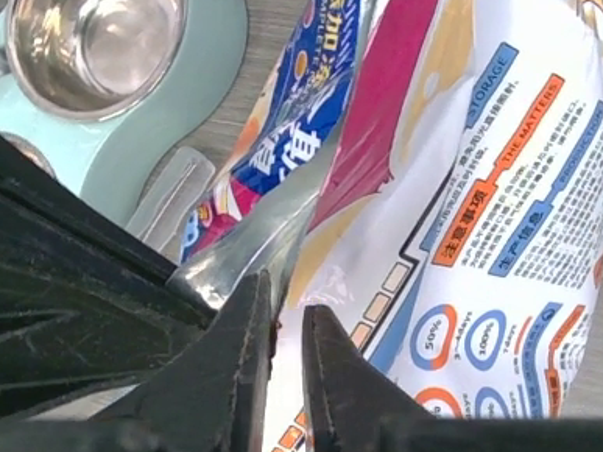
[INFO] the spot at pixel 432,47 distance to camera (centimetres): 16
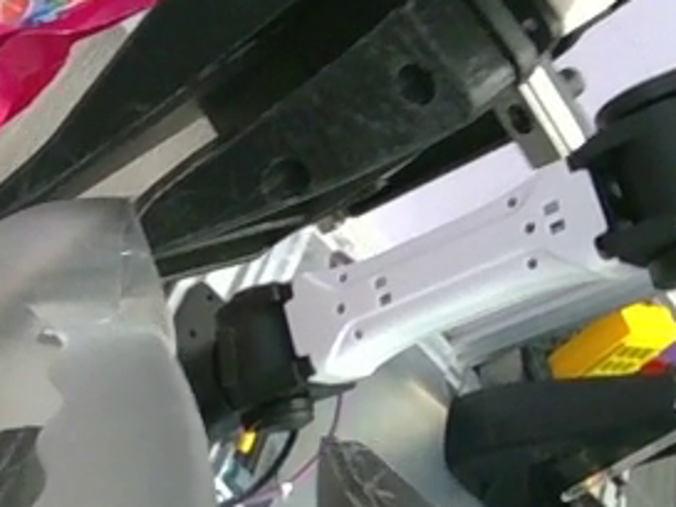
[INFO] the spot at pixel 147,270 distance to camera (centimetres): 20
